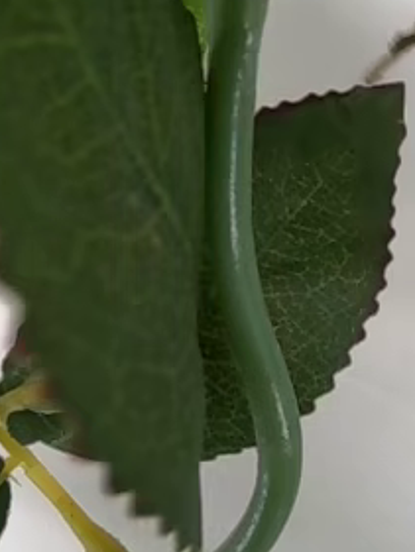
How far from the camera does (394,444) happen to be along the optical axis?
0.606 feet

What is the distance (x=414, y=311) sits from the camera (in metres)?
0.179

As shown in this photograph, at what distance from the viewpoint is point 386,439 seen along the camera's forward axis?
18.5 centimetres

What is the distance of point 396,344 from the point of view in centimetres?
18.1

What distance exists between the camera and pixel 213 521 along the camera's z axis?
191 mm

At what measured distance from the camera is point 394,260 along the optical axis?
0.178m

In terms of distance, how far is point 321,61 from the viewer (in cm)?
17.2
